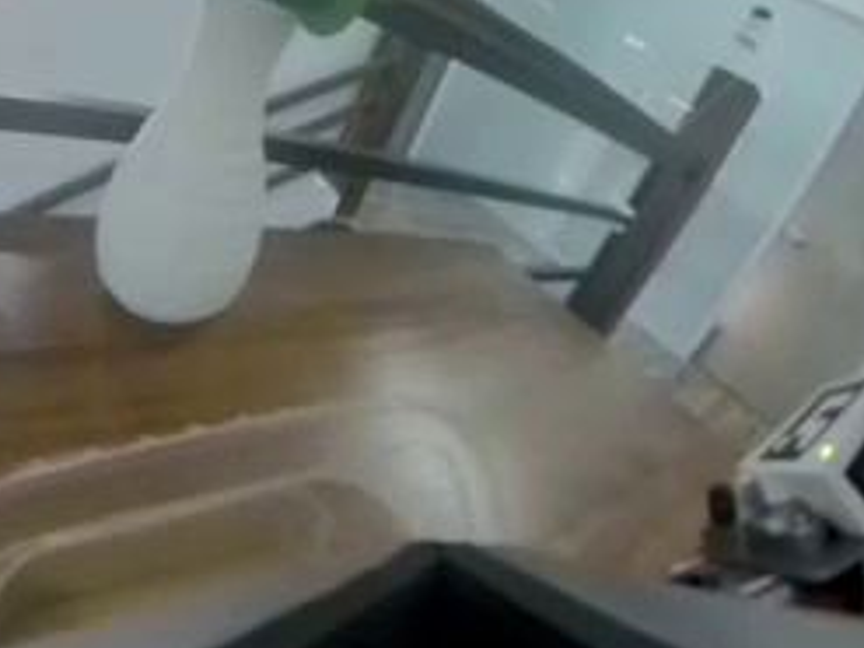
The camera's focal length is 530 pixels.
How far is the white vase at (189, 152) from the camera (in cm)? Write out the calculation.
True span ≈ 7.8 cm
Opposite edges: (140, 130), (264, 186)
Span in pixels = √((264 − 140)² + (186 − 130)²) = 136 px
Distance from the camera = focal length × true span ÷ span in pixels = 530 × 7.8 ÷ 136 = 30.4 cm
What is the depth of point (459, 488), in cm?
31.4
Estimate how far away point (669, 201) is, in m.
1.437
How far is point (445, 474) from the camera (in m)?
0.319
